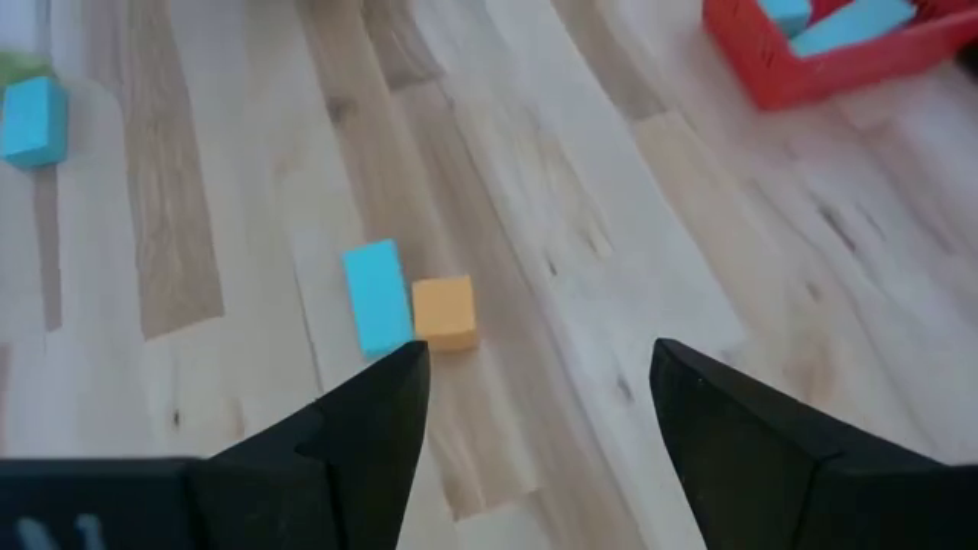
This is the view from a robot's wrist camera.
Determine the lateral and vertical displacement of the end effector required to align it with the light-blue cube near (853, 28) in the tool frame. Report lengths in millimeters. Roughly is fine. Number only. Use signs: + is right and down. +216, -96
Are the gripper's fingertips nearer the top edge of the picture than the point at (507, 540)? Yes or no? Yes
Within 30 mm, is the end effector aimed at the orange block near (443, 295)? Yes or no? No
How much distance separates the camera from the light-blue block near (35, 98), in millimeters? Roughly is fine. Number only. 321
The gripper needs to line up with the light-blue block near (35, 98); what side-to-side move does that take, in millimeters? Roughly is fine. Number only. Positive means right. -314
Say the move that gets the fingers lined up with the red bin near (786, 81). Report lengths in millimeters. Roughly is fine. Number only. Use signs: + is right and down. +155, -63
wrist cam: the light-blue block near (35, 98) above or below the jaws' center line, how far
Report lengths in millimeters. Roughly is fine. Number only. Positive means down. -54
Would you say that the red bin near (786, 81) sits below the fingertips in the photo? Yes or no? No
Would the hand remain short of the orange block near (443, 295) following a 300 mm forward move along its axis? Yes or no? No
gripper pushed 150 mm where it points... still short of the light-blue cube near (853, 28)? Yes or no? Yes
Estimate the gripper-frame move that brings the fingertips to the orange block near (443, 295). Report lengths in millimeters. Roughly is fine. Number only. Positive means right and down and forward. -37, +37, +127
